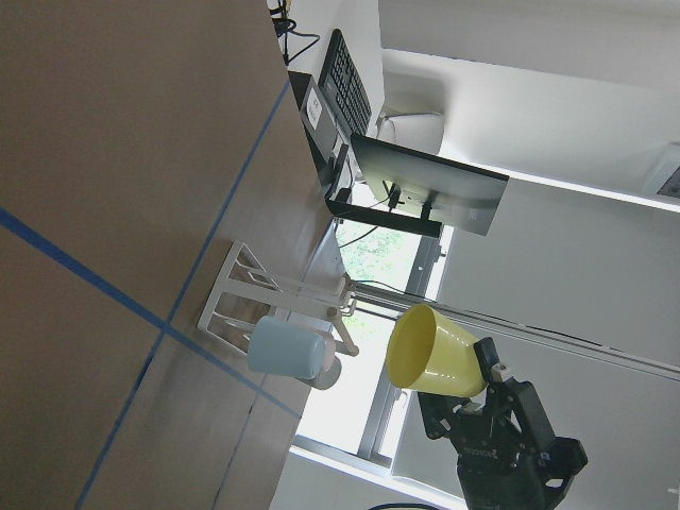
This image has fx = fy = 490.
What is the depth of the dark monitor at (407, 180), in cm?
107.2
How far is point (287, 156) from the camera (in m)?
0.79
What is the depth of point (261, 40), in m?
0.63
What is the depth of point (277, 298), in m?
0.64
